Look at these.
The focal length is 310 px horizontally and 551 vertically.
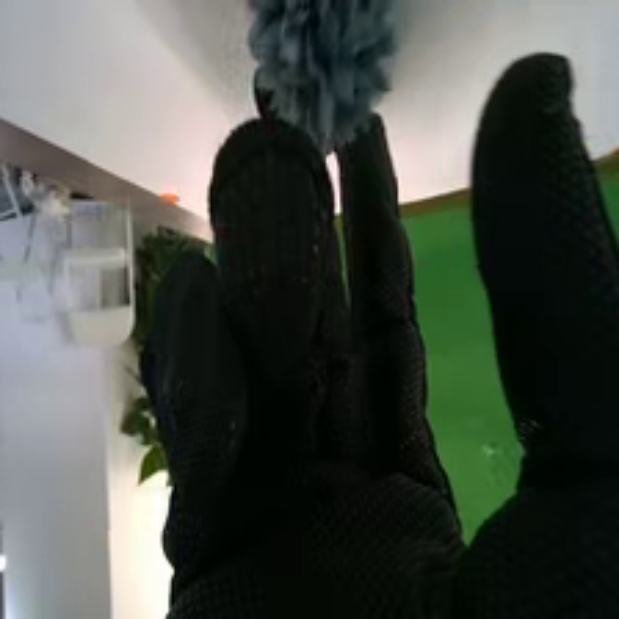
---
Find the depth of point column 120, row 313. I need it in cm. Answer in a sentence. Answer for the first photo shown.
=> Along the camera's viewing axis, point column 120, row 313 is 234 centimetres out.
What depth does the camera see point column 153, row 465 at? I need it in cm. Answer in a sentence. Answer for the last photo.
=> The range from the camera to point column 153, row 465 is 250 centimetres.
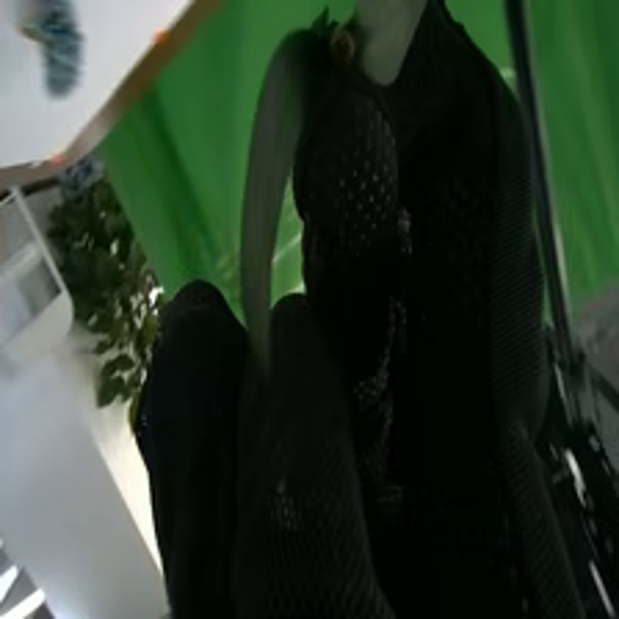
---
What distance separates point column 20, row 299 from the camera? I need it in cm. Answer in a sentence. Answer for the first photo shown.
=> Point column 20, row 299 is at a depth of 238 centimetres.
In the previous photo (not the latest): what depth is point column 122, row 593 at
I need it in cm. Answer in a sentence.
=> The distance between the lens and point column 122, row 593 is 234 centimetres.
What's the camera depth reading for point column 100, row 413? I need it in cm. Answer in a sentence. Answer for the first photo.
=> Looking through the camera, point column 100, row 413 is about 230 centimetres away.
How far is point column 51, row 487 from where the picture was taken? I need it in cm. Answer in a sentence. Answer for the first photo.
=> The scene depth at point column 51, row 487 is 231 centimetres.
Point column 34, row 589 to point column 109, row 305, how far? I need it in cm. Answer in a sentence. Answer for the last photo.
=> The actual distance between point column 34, row 589 and point column 109, row 305 is close to 145 centimetres.
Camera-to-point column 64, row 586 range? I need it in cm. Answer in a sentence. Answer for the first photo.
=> The scene depth at point column 64, row 586 is 228 centimetres.
